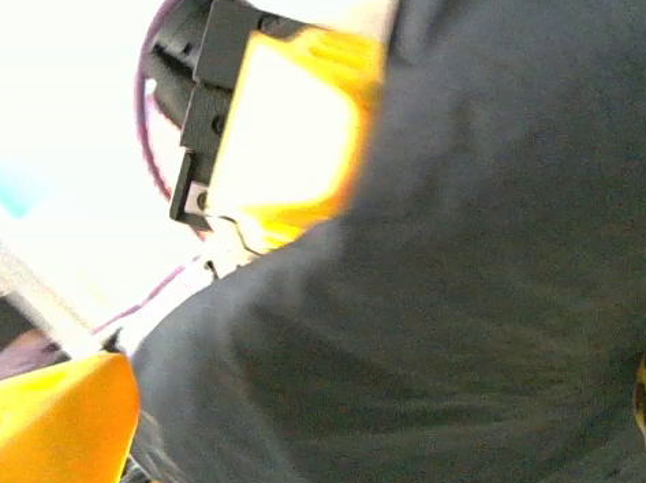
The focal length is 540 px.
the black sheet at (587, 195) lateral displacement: 2.5cm right
